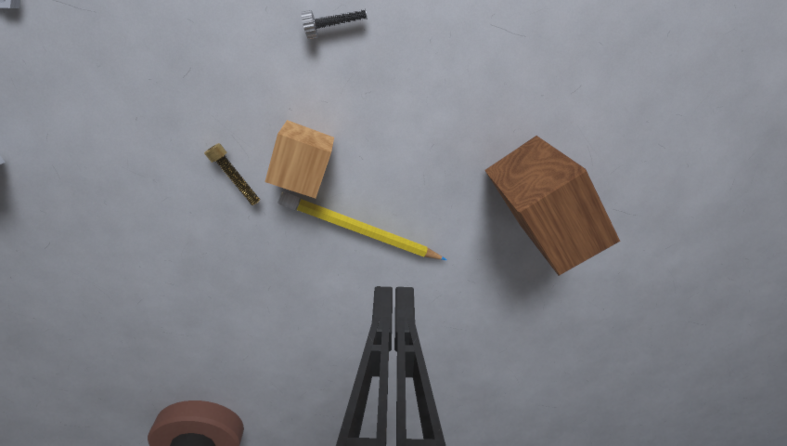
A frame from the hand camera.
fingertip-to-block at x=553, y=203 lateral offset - 9.3 centimeters to the right.
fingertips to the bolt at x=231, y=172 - 17.0 centimeters.
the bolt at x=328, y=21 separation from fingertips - 16.6 centimeters.
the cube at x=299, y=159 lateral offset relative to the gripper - 6.0 centimeters to the left.
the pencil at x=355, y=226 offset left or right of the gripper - 3.1 centimeters to the left.
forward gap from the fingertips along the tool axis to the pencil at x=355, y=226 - 12.7 centimeters.
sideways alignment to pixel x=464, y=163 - 5.0 centimeters to the right.
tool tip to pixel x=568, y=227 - 13.8 centimeters.
